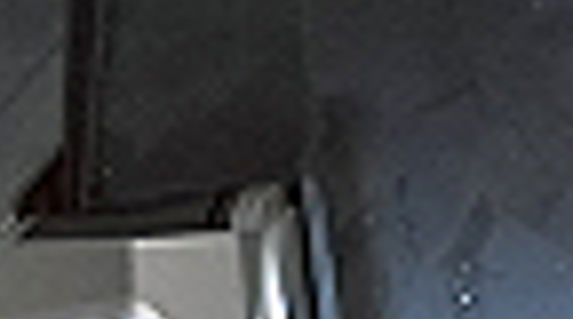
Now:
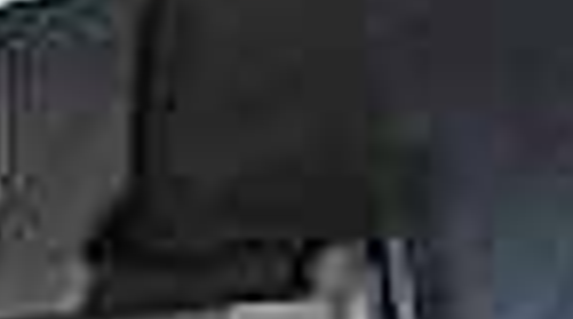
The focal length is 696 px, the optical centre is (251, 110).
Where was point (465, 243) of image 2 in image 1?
[380, 185]
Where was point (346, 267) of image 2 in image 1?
[259, 208]
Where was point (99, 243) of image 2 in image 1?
[33, 195]
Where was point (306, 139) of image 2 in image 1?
[235, 94]
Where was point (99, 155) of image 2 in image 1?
[34, 114]
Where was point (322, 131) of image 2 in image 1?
[250, 85]
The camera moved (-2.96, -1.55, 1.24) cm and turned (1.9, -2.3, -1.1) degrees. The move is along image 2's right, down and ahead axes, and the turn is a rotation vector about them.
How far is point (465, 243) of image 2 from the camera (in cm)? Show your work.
Same point in image 1: (380, 185)
Lens distortion: small
With the camera's turn undone = (380, 185) rotated by (-1.9, 2.3, 1.1) degrees = (408, 212)
Shift in x = 408 - 465 = -57 px
Pixels from centre = 408 - 251 = 157 px
Depth = (focal length * move right - pixels from centre * move ahead) / shift = (696 * (-2.96) - 157 * 1.24) / (-57) = (-2060.16 - 194.68) / (-57) = -2254.84 / (-57) = 39.6 cm
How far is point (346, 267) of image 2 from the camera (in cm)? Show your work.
Same point in image 1: (259, 208)
Lens distortion: small
With the camera's turn undone = (259, 208) rotated by (-1.9, 2.3, 1.1) degrees = (285, 232)
Shift in x = 285 - 346 = -61 px
Pixels from centre = 285 - 251 = 34 px
Depth = (focal length * move right - pixels from centre * move ahead) / shift = (696 * (-2.96) - 34 * 1.24) / (-61) = (-2060.16 - 42.16) / (-61) = -2102.32 / (-61) = 34.5 cm
